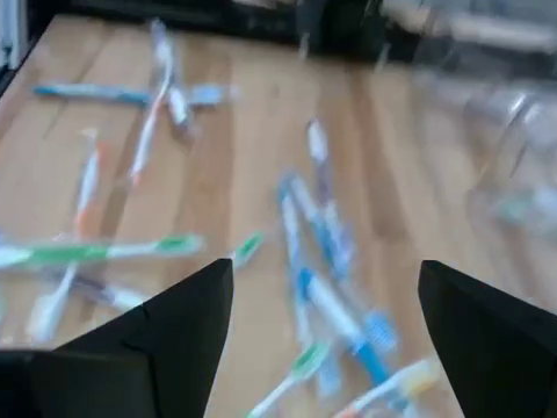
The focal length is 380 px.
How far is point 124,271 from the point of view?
28.9 centimetres

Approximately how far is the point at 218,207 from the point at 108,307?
11.9cm

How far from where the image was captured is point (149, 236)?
0.310 meters

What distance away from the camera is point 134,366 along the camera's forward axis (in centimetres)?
5.5

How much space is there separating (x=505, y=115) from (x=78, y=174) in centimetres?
50.4

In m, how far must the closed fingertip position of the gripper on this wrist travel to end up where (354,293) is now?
0.211

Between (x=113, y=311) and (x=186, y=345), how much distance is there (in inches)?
8.84

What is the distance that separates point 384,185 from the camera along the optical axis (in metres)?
0.384

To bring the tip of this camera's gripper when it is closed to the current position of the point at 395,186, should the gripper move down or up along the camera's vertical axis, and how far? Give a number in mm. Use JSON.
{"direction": "up", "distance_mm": 42}

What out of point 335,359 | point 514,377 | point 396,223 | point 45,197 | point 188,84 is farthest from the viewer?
point 188,84

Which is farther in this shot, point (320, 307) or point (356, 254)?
point (356, 254)

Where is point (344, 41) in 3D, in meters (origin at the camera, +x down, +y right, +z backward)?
(-0.223, 0.088, -0.500)

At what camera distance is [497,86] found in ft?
1.716

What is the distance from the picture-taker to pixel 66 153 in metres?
0.346

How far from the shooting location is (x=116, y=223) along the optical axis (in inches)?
12.27

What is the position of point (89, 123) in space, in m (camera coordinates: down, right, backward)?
(-0.083, -0.183, -0.371)

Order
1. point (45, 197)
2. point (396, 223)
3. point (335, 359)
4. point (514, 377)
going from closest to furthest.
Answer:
point (514, 377) → point (335, 359) → point (45, 197) → point (396, 223)

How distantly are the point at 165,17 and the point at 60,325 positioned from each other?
1.268 feet

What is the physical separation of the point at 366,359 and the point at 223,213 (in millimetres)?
166

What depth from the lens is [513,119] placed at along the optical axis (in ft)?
1.590

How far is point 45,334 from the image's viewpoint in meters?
0.251

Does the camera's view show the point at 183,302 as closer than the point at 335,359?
Yes

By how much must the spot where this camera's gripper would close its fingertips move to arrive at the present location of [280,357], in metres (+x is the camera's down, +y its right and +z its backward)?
(0.087, -0.012, -0.161)

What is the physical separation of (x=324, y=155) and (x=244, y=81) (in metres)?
0.140

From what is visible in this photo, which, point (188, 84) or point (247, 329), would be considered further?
point (188, 84)

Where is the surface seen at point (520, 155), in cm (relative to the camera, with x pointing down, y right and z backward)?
(-6.5, 29.3, -44.6)

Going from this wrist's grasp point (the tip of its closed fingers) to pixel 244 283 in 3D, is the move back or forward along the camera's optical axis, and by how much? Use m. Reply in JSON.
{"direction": "forward", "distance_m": 0.190}
